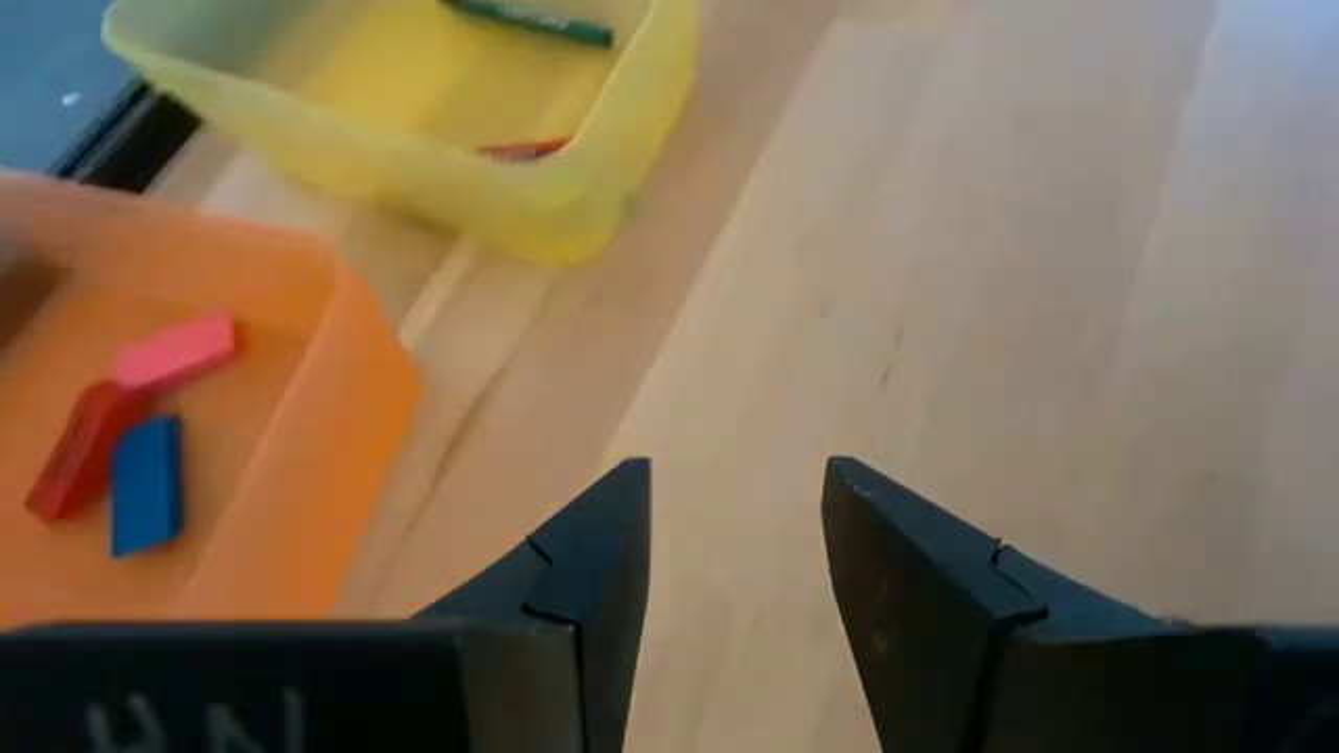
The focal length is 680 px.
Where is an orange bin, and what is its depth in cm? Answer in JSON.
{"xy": [296, 417], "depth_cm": 18.3}
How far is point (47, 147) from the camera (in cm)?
29.4
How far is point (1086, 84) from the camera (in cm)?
27.0
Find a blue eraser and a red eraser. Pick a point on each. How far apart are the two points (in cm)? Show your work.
Blue eraser: pixel (147, 459), depth ~ 23.9 cm
Red eraser: pixel (114, 406), depth ~ 24.4 cm
Gap across the image ~ 2.5 cm
Depth gap = 24.4 - 23.9 = 0.5 cm
Straight-line distance = sqrt(gap across the image**2 + depth gap**2) = sqrt(2.5**2 + 0.5**2) = 2.5 cm
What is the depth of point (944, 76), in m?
0.278
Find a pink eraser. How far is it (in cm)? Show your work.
Location: (189, 348)
Edge pixels: (118, 380), (235, 329)
Apparent size = sqrt((235 - 118)**2 + (380 - 329)**2) = 128 px
Real size ~ 4.7 cm
Distance from the camera = focal length * real size / apparent size = 680 * 4.7 / 128 = 25.0 cm
